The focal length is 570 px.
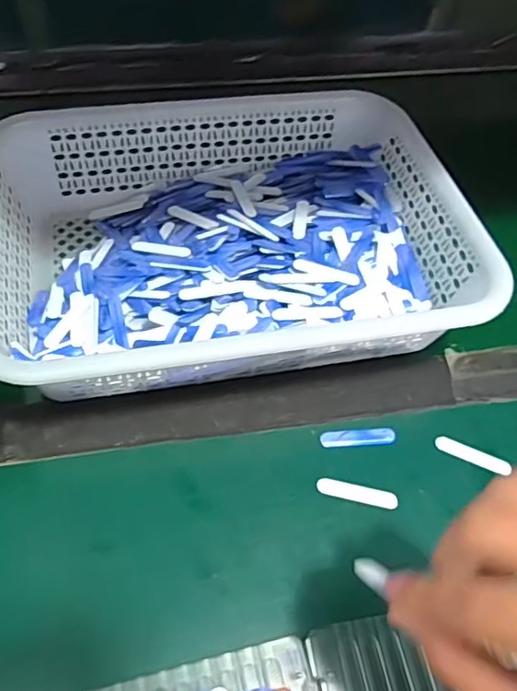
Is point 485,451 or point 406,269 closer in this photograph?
point 485,451

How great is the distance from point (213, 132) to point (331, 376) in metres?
0.243

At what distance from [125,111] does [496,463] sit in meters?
0.398

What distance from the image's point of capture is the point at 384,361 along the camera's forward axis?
448 mm

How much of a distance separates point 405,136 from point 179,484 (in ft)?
1.137

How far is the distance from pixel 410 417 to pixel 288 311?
115mm

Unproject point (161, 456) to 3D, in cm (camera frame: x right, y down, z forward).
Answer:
(-6.5, 7.4, 38.0)

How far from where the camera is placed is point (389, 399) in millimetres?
426

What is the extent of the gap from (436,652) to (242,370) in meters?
0.216

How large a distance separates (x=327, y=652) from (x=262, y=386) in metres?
0.174

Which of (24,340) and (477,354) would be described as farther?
(477,354)

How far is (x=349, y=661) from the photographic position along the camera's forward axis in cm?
31.5

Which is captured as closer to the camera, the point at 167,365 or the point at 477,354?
the point at 167,365

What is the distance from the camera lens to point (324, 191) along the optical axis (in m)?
0.508

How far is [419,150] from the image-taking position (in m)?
0.484

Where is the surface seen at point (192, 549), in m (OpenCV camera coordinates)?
(-0.041, 0.125, 0.349)

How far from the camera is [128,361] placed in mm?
371

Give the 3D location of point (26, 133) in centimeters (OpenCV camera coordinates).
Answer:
(-19.3, -17.6, 46.2)

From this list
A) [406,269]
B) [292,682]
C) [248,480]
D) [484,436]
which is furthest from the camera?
[406,269]

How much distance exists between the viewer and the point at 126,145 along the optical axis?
19.38 inches

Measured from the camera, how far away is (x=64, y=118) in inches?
18.40

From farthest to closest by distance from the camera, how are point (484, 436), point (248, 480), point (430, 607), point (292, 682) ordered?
point (484, 436) → point (248, 480) → point (292, 682) → point (430, 607)

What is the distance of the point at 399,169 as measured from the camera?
0.500 m
